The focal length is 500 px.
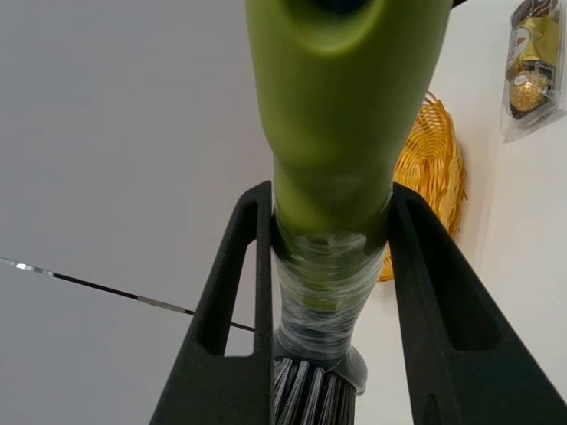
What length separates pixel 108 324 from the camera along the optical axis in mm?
437

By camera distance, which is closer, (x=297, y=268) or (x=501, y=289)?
(x=297, y=268)

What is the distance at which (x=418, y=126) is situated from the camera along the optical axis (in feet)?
1.650

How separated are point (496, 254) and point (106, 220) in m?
0.338

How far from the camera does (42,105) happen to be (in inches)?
17.07

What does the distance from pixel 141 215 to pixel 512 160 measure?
335 millimetres

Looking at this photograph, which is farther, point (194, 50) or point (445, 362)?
point (194, 50)

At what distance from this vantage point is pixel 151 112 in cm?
48.0

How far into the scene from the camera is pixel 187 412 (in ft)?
0.226

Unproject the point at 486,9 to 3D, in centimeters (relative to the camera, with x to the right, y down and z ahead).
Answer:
(21.4, -21.4, 51.5)

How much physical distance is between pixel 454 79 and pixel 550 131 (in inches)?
6.14

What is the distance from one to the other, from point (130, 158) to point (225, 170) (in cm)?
9.5

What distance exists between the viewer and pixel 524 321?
13.96 inches

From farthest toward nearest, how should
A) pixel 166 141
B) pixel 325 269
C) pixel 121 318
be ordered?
pixel 166 141 → pixel 121 318 → pixel 325 269

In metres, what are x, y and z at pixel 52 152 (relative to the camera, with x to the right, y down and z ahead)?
(-0.200, -0.052, 0.433)

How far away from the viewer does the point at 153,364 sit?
0.451 metres

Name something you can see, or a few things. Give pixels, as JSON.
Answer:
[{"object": "brush", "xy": [346, 78]}, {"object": "bristles", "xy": [310, 406]}]

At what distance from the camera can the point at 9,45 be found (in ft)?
1.399
